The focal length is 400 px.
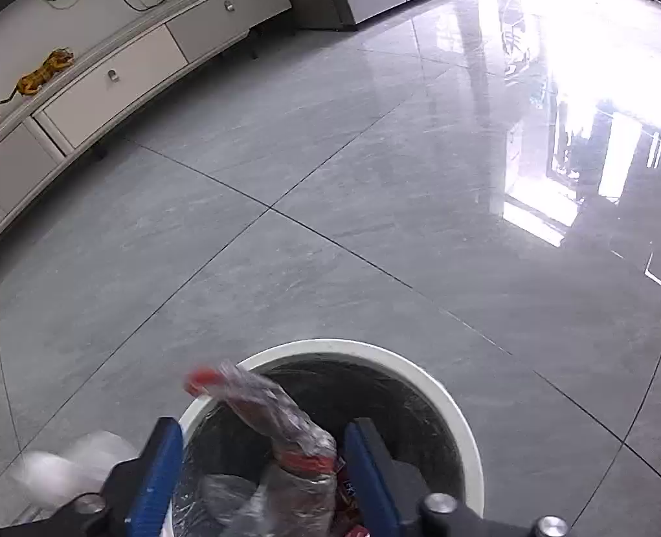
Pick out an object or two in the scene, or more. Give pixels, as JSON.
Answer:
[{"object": "crushed clear plastic bottle", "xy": [278, 510]}, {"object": "blurred white wad", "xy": [64, 468]}]

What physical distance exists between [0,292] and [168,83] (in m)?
1.027

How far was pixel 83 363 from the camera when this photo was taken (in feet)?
2.407

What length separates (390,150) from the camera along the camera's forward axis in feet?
3.001

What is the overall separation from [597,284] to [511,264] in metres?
0.166

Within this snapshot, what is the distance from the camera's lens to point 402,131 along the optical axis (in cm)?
95.7

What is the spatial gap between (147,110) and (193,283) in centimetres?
123.2

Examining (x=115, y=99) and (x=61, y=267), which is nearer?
(x=61, y=267)

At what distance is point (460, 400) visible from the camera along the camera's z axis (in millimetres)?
522

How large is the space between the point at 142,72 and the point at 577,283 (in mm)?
1525

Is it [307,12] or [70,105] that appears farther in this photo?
[307,12]

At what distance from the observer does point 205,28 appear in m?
1.365

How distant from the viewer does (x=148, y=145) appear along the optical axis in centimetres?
132.2

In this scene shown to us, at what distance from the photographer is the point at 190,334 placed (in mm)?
709

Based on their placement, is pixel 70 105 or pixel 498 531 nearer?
pixel 498 531

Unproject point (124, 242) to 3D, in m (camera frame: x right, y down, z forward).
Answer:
(-0.545, -0.082, 0.968)

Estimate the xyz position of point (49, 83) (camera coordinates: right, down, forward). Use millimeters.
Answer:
(-983, -745, 1092)

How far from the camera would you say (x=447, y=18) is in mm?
1485
